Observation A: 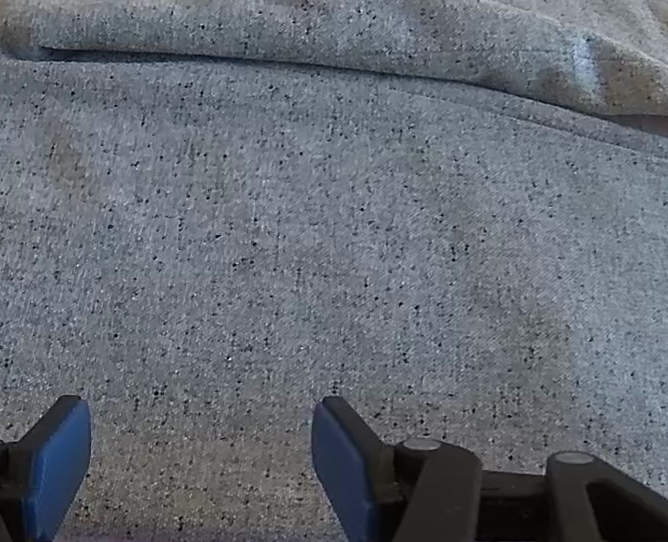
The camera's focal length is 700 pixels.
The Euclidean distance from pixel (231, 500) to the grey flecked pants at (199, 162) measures 126 mm.
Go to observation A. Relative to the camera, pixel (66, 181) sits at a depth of 243 mm.
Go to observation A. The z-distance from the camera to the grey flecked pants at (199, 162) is 258 mm.
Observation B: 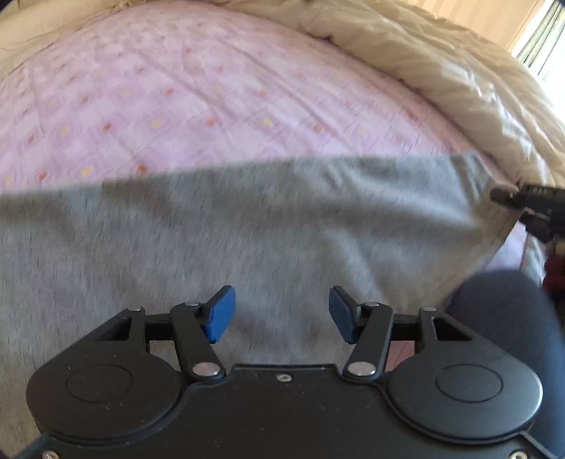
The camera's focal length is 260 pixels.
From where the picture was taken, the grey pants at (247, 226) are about 196 mm away.
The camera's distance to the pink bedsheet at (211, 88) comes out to 265 mm.
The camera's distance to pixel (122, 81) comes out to 248 mm.
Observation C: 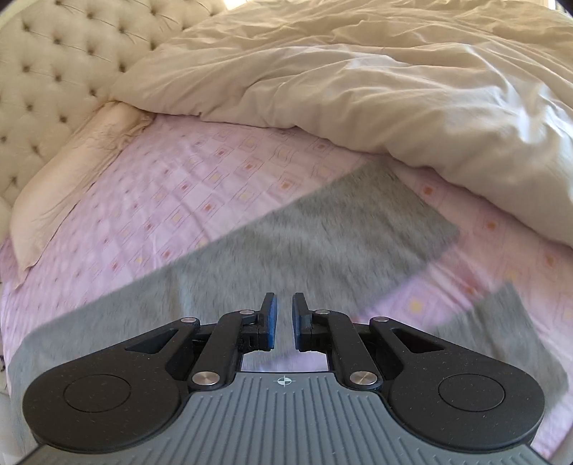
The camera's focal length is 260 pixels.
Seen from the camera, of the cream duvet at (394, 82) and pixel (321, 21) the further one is pixel (321, 21).
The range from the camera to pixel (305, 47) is 331 mm.
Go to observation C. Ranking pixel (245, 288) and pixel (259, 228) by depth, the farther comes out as pixel (259, 228).
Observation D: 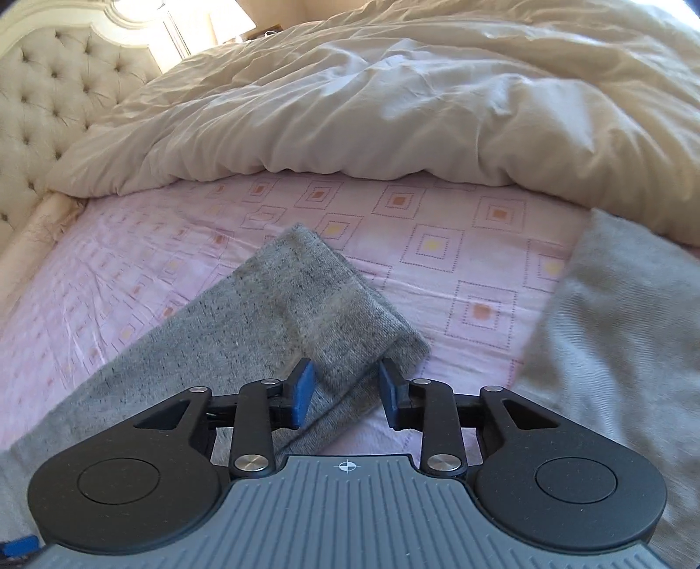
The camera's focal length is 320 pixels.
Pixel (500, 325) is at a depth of 161 mm.
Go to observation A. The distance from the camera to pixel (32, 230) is 230 mm.
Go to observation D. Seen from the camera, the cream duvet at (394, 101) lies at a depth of 219 mm.
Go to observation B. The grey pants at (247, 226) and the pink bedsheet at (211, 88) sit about 186 mm from each other.
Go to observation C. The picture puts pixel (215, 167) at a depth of 370 mm.
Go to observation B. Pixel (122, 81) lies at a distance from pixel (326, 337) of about 367 mm.
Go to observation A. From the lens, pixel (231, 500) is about 206 mm away.
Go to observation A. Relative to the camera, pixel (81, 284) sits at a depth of 227 mm.
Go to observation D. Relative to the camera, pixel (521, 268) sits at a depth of 175 mm.
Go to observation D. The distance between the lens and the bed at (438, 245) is 206 mm.
